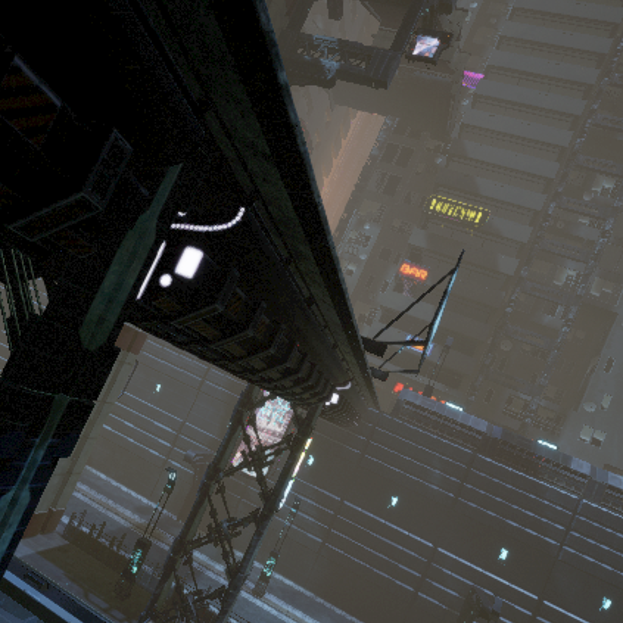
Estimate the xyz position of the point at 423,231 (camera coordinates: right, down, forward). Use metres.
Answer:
(9.58, -6.55, 43.03)

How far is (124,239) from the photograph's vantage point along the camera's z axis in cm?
463

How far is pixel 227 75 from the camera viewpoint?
13.2 feet

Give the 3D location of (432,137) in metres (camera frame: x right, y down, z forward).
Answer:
(10.83, -15.42, 46.33)

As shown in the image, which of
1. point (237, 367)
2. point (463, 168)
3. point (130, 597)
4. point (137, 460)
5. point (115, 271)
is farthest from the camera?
point (463, 168)

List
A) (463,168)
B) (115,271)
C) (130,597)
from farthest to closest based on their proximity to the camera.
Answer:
(463,168)
(130,597)
(115,271)

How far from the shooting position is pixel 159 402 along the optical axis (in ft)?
107

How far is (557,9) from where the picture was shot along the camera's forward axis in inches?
1852

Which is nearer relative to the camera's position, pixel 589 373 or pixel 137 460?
pixel 137 460

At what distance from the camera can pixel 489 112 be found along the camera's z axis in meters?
45.3

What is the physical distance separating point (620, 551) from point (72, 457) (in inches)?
1143

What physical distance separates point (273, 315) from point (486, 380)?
120 feet

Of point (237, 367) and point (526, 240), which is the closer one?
point (237, 367)

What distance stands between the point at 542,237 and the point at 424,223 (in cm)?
973

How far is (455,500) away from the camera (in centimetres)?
2753

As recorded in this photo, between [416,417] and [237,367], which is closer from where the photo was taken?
[237,367]

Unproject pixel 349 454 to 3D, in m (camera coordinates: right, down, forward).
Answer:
(2.38, 9.19, 29.17)

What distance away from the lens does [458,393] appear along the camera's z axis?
38433mm

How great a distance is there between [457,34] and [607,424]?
1213 inches

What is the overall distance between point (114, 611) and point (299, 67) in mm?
24849

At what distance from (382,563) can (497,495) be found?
7868 millimetres

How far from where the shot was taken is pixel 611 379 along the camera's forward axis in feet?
130

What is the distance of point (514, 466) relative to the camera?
2804cm
